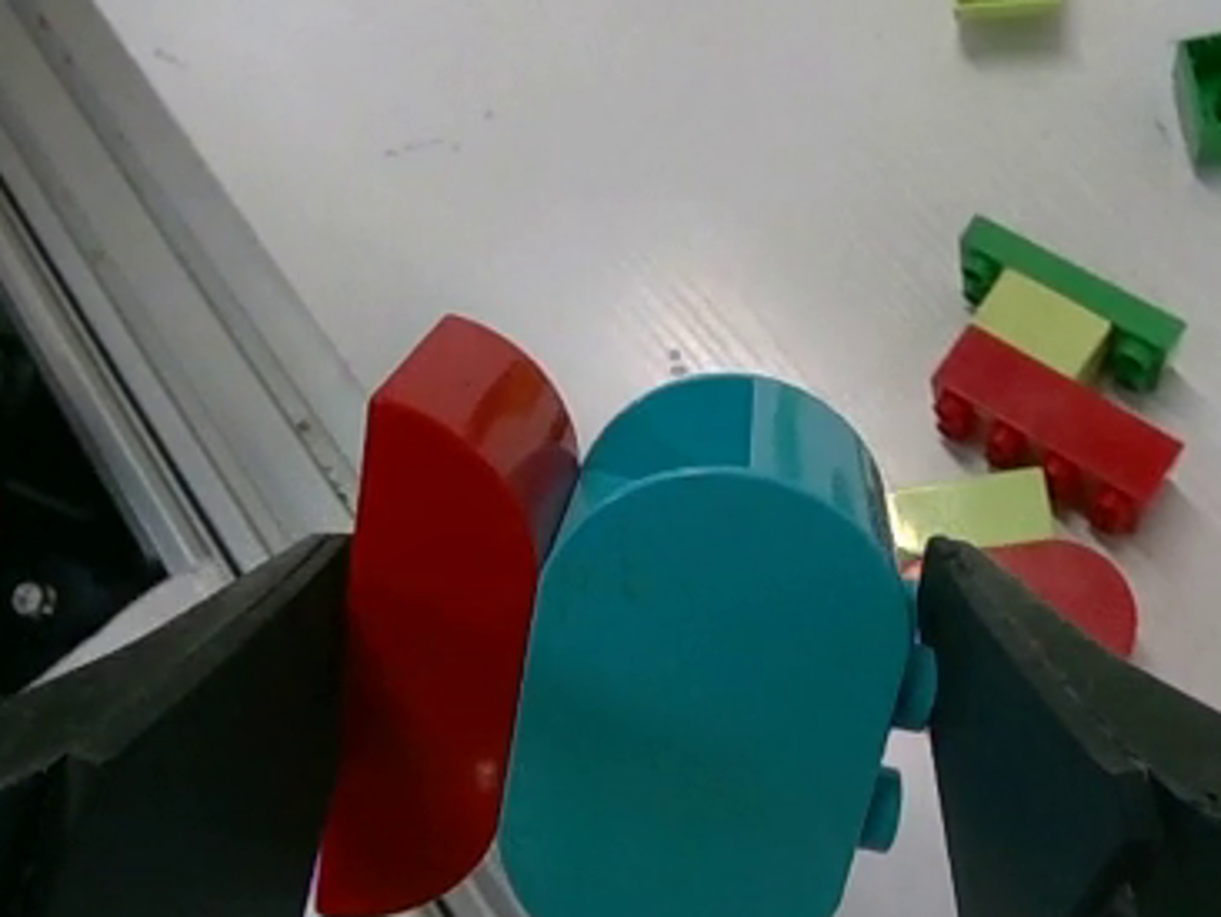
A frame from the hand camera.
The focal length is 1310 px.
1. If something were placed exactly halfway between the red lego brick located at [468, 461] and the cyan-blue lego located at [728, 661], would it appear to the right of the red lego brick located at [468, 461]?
yes
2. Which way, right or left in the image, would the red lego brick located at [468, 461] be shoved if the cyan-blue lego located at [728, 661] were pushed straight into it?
left
